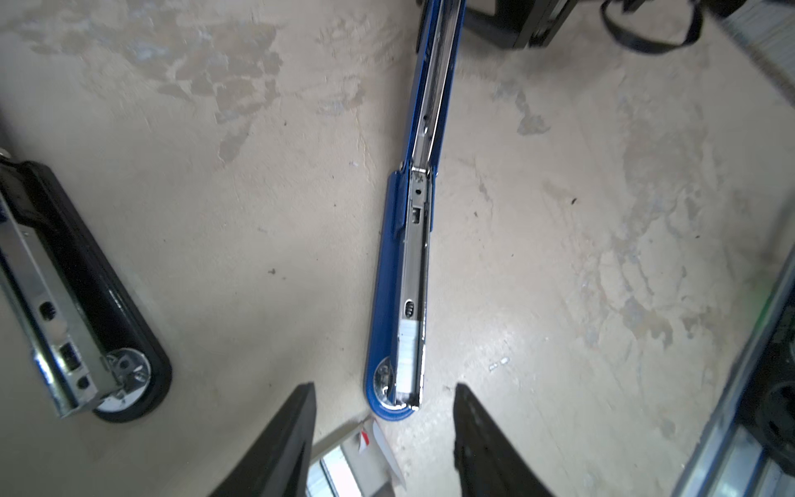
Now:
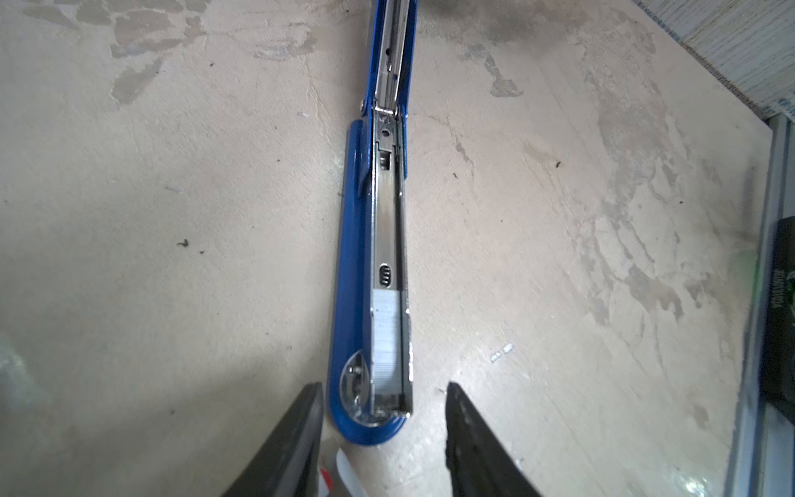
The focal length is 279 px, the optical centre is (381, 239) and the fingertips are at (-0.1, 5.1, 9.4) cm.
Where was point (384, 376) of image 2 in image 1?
[403, 380]
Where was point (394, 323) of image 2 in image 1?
[413, 344]
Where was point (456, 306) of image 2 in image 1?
[466, 325]
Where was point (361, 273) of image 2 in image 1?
[394, 300]
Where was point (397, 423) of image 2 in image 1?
[412, 410]
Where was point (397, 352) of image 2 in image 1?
[414, 365]
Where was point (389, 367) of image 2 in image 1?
[407, 374]
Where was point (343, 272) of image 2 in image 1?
[379, 297]
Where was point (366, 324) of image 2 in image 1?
[394, 341]
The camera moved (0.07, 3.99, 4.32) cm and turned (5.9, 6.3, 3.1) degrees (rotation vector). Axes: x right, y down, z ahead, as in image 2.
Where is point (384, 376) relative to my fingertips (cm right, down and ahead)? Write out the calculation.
In image 1: (403, 380)
Lens distortion: small, but non-square pixels can throw off triangulation
Depth ~ 10.4 cm
Right of the camera ~ 0.1 cm
Down from the camera ~ 4.8 cm
Offset = (right, down, depth) - fingertips = (0.1, 4.8, 10.4) - (-0.1, 5.1, 9.4) = (0.2, -0.3, 1.0) cm
Between the fingers? maybe
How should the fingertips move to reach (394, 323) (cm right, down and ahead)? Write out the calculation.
In image 1: (413, 344)
Lens distortion: small, but non-square pixels can throw off triangulation
Depth ~ 11.2 cm
Right of the camera ~ 0.5 cm
Down from the camera ~ 3.1 cm
Offset = (right, down, depth) - fingertips = (0.5, 3.1, 11.2) - (-0.1, 5.1, 9.4) = (0.6, -2.0, 1.8) cm
Between the fingers? no
